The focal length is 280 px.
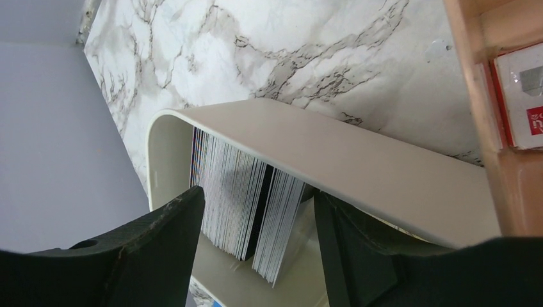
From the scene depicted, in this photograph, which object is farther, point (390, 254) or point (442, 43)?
point (442, 43)

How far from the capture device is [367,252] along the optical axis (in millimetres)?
69

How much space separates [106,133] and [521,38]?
444 millimetres

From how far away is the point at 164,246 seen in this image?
8.9cm

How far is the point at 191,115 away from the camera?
13.3 cm

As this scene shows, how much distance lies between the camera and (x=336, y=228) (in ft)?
0.33

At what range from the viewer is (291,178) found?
13.6cm

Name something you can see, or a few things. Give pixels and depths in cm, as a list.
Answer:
- white oblong tray (333, 147): 12.6 cm
- credit cards (241, 195): 15.3 cm

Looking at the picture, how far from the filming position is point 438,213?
88mm

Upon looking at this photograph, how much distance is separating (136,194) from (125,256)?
37.0 cm

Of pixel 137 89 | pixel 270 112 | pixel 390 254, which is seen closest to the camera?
pixel 390 254

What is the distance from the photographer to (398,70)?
140 millimetres

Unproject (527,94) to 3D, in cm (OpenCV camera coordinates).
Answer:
(9.2, -2.3, 10.0)

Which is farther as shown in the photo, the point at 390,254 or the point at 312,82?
the point at 312,82

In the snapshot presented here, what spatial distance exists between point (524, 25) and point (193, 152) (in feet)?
0.54

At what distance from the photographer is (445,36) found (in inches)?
4.89

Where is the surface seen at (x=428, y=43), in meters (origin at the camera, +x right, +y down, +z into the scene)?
(0.072, -0.053, 0.129)

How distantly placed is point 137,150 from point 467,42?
1.184 ft
